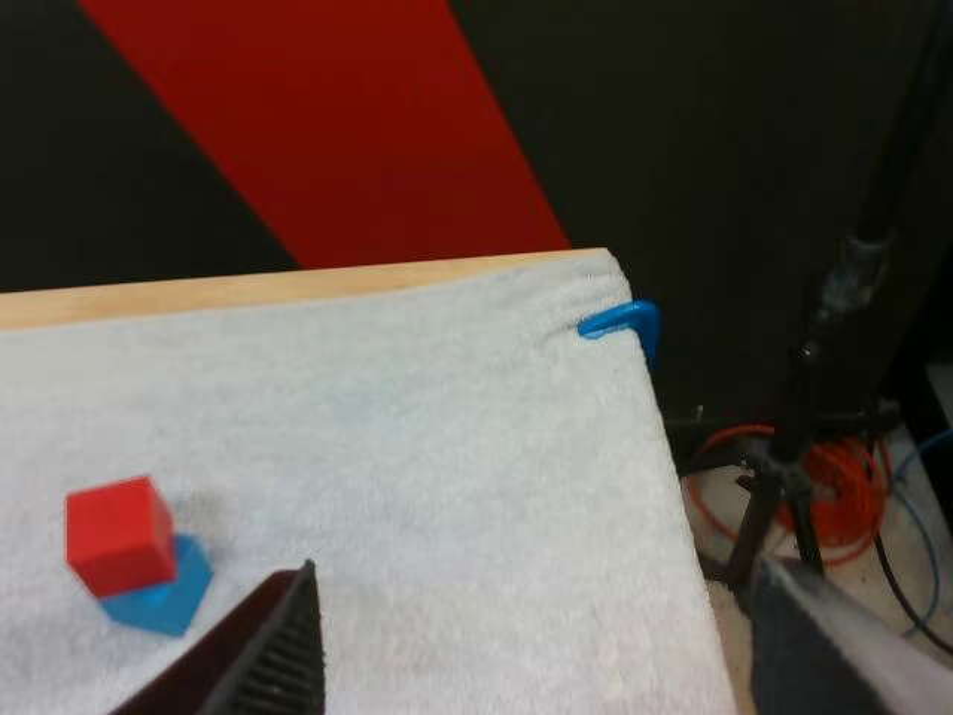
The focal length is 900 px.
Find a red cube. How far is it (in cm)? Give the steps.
Pixel: (121, 547)
Edge pixels: (106, 486), (130, 589)
Size in the image = sqrt((130 - 106)^2 + (589 - 486)^2) = 106 px
Physical size: about 5.1 cm
Distance from the camera = focal length * physical size / size in the image = 900 * 5.1 / 106 = 43.3 cm
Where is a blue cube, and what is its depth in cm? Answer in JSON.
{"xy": [164, 609], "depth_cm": 44.6}
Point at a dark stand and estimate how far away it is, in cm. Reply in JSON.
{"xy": [792, 431], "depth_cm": 105.0}
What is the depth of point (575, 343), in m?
0.595
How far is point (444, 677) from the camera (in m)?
0.456
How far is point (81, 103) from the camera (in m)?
0.833
